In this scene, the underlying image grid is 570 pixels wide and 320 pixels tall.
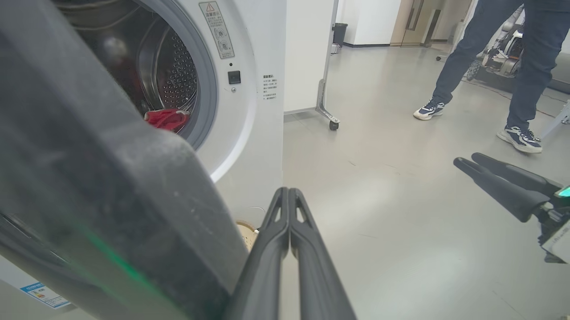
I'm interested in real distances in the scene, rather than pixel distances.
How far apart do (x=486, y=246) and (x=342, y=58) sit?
2.367 meters

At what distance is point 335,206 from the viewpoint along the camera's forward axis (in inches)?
28.89

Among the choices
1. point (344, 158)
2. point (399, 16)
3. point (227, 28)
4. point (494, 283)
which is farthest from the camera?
point (399, 16)

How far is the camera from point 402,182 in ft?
2.789

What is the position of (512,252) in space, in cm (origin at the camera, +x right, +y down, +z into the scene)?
(68.6, 28.6, 61.3)

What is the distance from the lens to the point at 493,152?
1076mm

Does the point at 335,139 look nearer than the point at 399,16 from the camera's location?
Yes

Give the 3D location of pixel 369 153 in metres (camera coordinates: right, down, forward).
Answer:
(0.398, -0.013, 1.005)

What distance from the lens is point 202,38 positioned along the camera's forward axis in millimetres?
307

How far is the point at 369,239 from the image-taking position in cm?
63.8

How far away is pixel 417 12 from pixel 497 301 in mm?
3597

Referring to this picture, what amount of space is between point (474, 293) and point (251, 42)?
0.758 m

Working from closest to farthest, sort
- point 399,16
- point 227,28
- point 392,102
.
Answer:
point 227,28, point 392,102, point 399,16

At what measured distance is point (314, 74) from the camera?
1121 millimetres

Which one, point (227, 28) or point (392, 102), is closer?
point (227, 28)

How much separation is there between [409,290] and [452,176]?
0.598 m

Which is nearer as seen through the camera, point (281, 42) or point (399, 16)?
point (281, 42)

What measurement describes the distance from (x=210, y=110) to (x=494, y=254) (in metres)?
0.857

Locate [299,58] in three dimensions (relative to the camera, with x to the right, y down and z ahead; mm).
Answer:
(79, -463, 1035)

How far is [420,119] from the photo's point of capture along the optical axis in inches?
52.49

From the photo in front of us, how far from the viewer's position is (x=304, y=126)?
117.4 centimetres

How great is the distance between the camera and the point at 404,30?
9.996 ft

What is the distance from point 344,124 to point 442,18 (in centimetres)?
309.6
